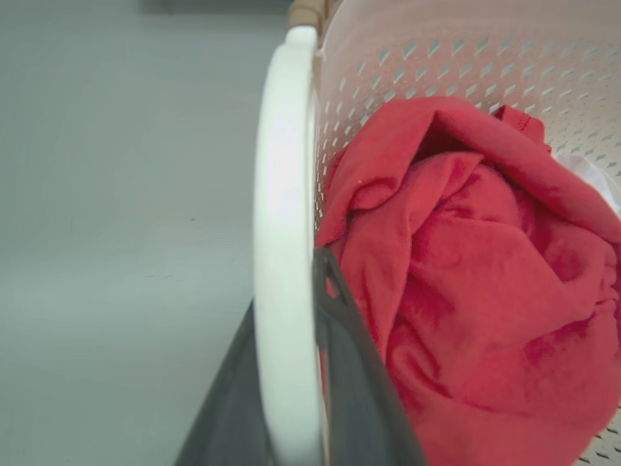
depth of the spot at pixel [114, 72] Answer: 0.386 m
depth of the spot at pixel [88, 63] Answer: 0.383 m
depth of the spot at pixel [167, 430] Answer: 0.308 m
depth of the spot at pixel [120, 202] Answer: 0.362 m
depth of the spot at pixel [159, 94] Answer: 0.392 m
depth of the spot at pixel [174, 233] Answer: 0.354 m
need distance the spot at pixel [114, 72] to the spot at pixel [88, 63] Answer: 0.035 m
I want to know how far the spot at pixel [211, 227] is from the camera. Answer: 0.338 m
